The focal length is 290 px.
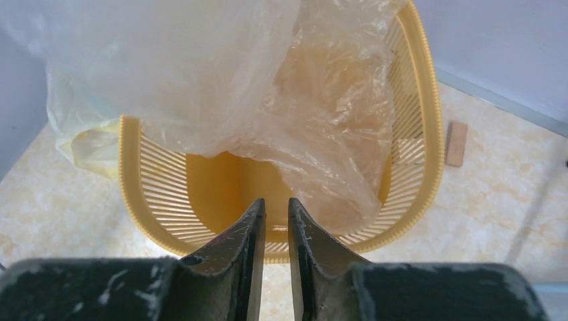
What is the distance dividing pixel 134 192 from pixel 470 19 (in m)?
0.52

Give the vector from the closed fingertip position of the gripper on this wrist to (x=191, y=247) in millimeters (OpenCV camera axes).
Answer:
(-70, 47, 82)

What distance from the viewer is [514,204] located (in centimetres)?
46.5

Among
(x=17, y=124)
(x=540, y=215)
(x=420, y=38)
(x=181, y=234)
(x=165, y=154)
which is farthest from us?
(x=17, y=124)

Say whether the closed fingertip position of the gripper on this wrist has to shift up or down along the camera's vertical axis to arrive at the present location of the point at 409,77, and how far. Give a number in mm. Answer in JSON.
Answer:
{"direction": "up", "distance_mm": 91}

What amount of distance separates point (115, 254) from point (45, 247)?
14.1cm

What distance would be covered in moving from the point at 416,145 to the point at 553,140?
43.5 cm

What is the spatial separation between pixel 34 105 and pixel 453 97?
33.10 inches

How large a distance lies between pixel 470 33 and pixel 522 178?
9.93 inches

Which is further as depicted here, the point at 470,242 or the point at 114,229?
the point at 114,229

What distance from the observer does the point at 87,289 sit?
3.1cm

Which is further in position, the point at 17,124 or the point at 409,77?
the point at 17,124

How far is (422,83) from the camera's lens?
8.74 inches

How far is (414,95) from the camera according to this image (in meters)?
0.23

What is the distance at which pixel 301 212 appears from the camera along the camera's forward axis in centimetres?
11.7

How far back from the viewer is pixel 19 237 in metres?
0.54

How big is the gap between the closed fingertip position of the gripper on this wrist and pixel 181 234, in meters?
0.14

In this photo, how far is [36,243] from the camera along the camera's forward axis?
532mm

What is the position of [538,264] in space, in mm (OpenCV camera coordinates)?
(391, 157, 440)

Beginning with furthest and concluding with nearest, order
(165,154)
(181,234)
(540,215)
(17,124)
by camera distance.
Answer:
(17,124) > (540,215) > (165,154) > (181,234)

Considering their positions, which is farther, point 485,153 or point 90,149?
point 90,149

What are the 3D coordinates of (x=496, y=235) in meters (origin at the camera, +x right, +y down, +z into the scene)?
(0.338, 0.117, 0.456)

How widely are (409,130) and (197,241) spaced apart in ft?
0.68

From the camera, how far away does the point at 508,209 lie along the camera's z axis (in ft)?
1.52

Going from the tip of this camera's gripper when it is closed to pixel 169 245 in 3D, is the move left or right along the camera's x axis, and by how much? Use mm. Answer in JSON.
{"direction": "left", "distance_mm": 83}

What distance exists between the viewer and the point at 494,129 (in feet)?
1.64

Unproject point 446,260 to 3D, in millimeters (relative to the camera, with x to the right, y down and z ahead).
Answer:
(257, 155, 455)
